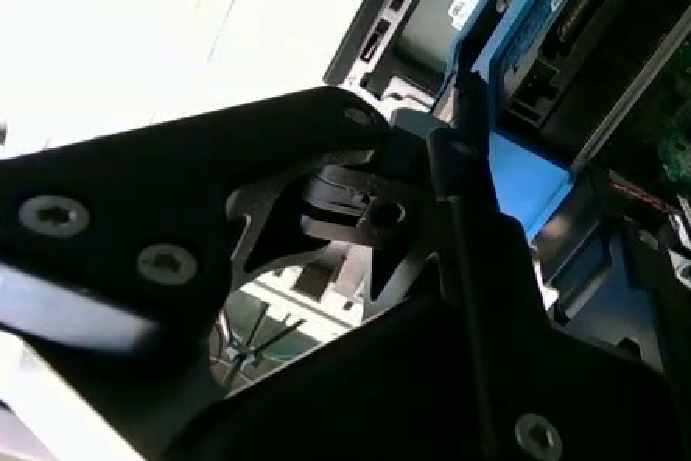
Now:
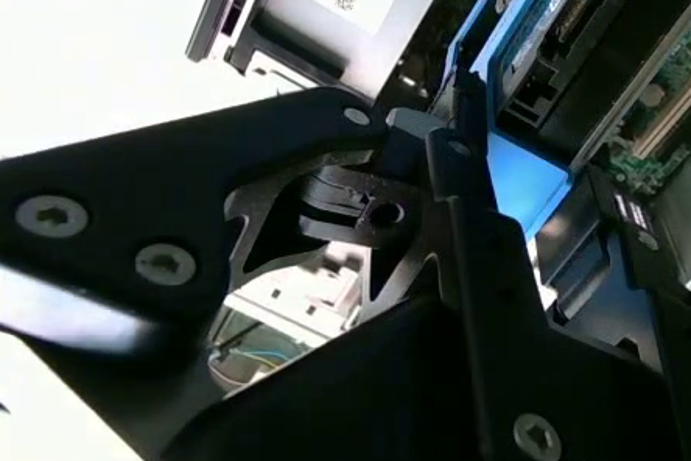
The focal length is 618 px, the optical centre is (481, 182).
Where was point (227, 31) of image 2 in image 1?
[366, 58]
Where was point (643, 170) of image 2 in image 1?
out of view
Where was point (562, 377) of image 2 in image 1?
on the gripper
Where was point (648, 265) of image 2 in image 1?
on the gripper
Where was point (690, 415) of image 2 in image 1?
on the gripper
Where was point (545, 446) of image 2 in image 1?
on the gripper
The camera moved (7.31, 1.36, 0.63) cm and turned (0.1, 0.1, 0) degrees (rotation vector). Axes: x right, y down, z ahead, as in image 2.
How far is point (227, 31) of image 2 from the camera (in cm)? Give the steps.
In image 1: (366, 58)
Lens distortion: small
Corrected for the turn = (366, 58) rotated by (-0.1, -0.1, 0) degrees = (365, 59)
Shift in x = 365 - 227 = 138 px
Pixels from centre = 365 - 481 = -116 px
Depth = (focal length * move right - pixels from centre * move ahead) / shift = (618 * 7.31 - (-116) * 0.63) / 138 = (4517.58 - (-73.08)) / 138 = 4590.66 / 138 = 33.3 cm
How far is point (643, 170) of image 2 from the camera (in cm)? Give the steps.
In image 1: out of view, so can't triangulate
Estimated depth ~ 53.0 cm
